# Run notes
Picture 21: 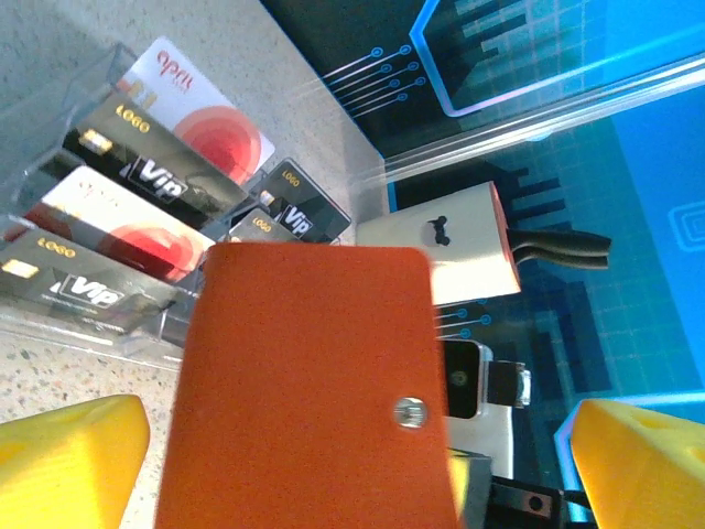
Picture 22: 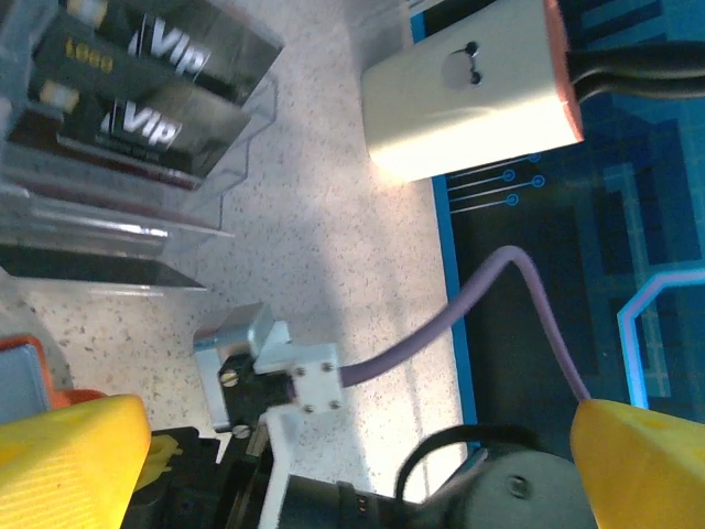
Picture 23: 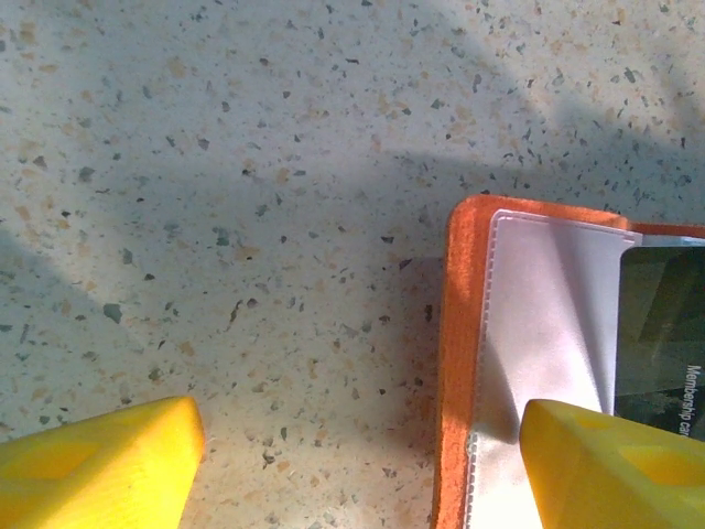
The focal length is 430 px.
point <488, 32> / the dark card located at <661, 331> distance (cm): 9.4
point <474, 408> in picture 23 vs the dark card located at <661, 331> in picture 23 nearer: point <474, 408> in picture 23
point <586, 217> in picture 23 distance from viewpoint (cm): 10.0
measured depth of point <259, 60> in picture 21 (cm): 49.1
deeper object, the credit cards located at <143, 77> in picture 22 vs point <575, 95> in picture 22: point <575, 95> in picture 22
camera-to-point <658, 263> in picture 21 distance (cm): 66.5
